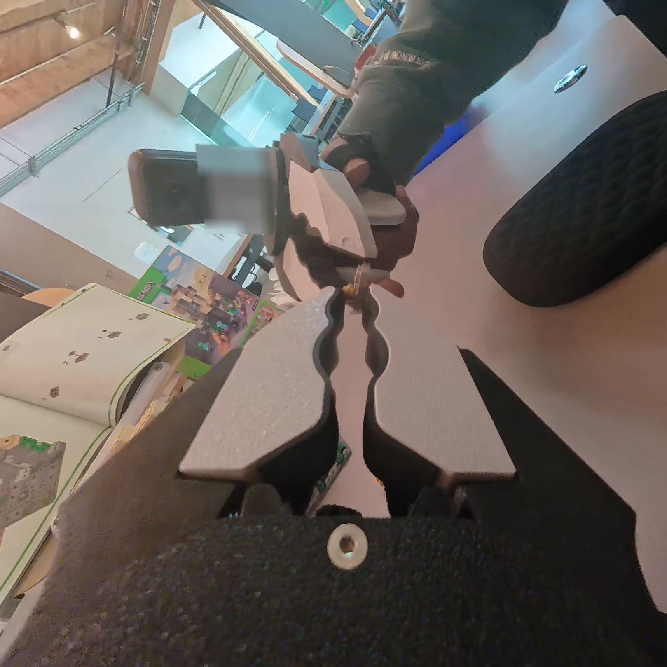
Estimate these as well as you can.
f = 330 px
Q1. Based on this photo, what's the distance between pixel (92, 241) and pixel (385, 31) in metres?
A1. 4.846 metres.

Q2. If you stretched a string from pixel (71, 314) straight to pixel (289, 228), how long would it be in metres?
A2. 0.439 metres.

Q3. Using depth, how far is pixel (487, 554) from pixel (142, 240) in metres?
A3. 5.663 metres.

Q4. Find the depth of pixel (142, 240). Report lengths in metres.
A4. 4.836 metres.

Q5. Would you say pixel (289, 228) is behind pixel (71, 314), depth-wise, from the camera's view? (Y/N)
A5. N.

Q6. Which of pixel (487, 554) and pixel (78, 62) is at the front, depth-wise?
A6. Pixel (487, 554).

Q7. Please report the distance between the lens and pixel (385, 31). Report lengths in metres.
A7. 0.883 metres.

